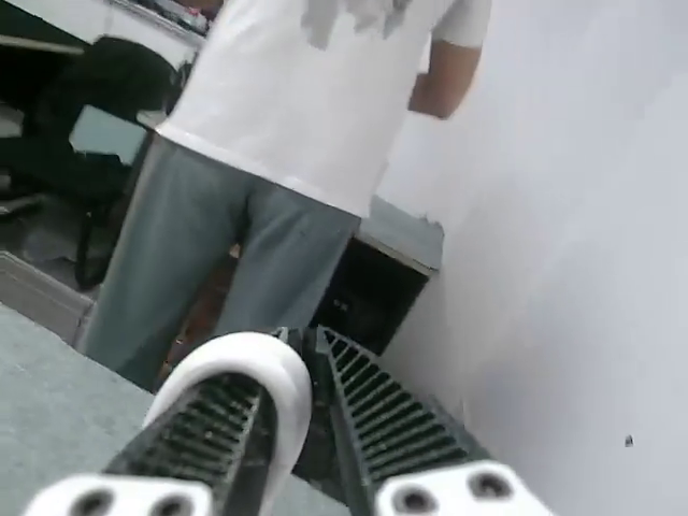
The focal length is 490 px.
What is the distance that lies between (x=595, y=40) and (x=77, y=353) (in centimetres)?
157.5

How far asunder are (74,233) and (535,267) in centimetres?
158.4

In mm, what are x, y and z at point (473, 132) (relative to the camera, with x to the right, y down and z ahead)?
(473, -413, 1692)

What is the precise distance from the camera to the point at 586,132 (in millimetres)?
1378

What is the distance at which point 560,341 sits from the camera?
1.162 m

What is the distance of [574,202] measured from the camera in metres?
1.333

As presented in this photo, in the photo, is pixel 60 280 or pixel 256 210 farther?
pixel 60 280

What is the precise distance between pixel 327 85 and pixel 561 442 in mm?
842

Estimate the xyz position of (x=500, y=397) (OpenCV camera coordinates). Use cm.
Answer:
(43.7, 38.7, 131.0)

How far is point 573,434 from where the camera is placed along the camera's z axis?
0.985 m

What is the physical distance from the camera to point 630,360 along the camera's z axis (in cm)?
92.4

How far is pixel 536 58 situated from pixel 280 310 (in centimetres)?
124.0

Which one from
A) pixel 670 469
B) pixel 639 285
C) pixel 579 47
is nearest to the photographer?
pixel 670 469

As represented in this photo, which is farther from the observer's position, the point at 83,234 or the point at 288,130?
the point at 83,234

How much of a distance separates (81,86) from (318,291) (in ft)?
3.996

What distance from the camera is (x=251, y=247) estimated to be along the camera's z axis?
89.7 cm

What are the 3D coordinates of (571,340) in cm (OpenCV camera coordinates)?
(53.8, 20.2, 112.4)

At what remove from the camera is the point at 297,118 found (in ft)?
2.607

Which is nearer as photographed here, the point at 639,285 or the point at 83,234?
the point at 639,285

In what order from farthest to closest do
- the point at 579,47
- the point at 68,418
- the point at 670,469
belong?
the point at 579,47, the point at 670,469, the point at 68,418

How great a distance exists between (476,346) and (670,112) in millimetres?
806

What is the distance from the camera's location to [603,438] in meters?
0.899

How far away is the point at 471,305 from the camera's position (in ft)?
5.291
